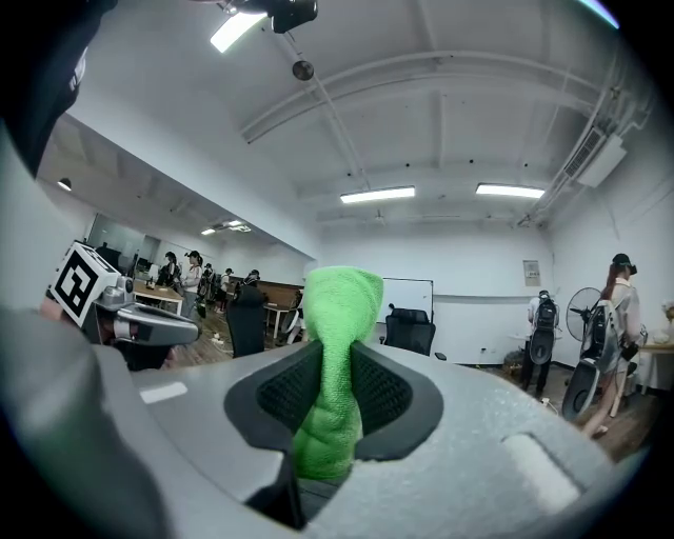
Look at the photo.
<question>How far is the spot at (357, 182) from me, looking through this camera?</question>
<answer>2.77 metres.</answer>
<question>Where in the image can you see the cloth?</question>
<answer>(334, 363)</answer>
